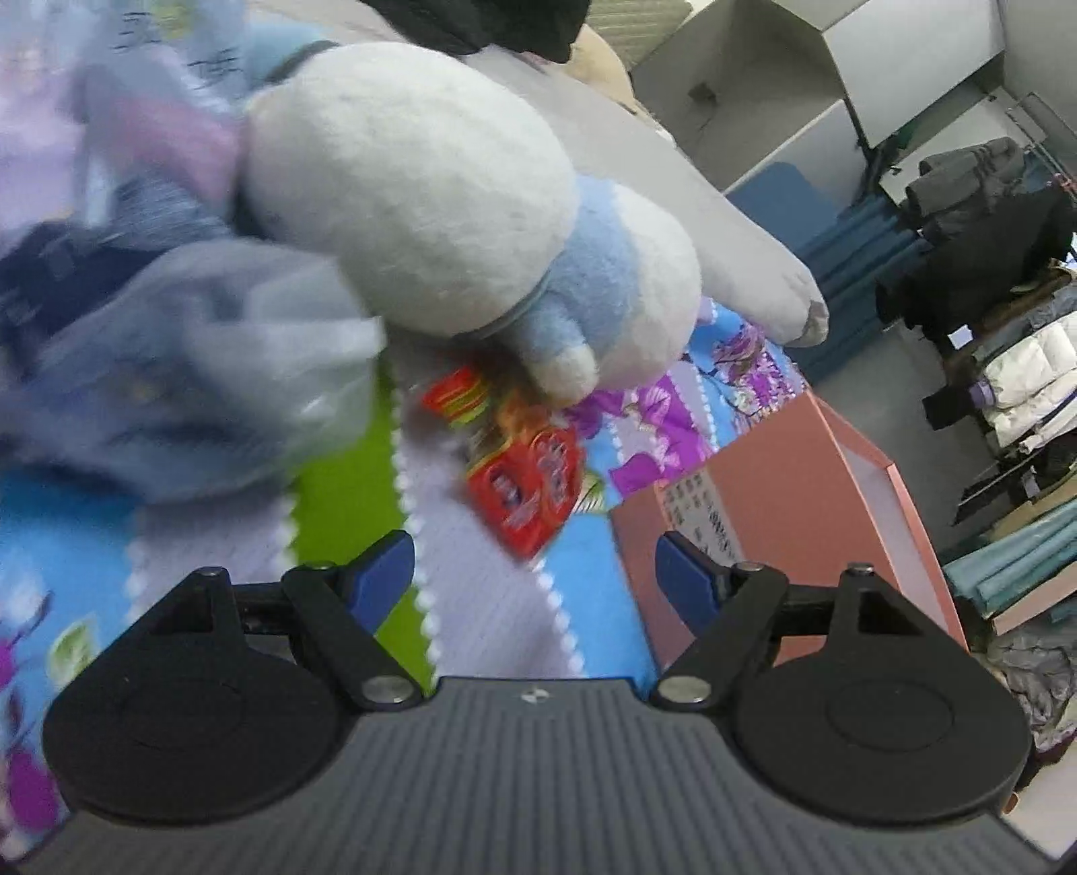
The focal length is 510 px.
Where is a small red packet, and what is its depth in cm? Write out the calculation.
Pixel: (525, 472)
Edge pixels: (448, 376), (566, 519)
Size in pixels = √((566 - 448)² + (519 - 376)²) = 185 px
True size ≈ 7.8 cm
Distance from the camera = focal length × true size / size in pixels = 510 × 7.8 / 185 = 21.5 cm
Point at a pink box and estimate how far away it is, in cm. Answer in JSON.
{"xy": [802, 497], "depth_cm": 18.5}
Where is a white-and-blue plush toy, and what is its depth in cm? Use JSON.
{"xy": [390, 159], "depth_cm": 12.7}
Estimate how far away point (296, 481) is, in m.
0.14
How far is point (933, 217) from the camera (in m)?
1.20
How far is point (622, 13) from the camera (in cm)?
131.3
